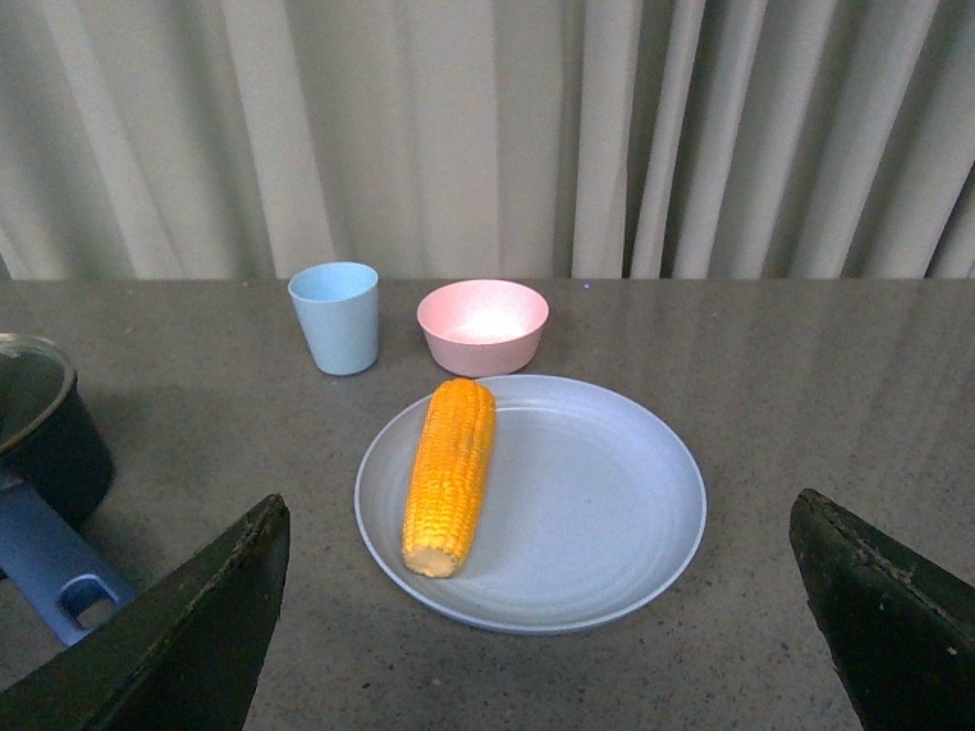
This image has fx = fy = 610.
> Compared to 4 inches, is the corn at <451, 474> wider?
No
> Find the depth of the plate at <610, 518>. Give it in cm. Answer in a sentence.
In camera coordinates, the plate at <610, 518> has a depth of 39.7 centimeters.
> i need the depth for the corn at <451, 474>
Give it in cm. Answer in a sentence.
The corn at <451, 474> appears at a camera distance of 37.6 centimeters.
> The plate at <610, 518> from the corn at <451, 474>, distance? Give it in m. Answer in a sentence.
Measured point to point, the plate at <610, 518> and the corn at <451, 474> are 0.109 meters apart.
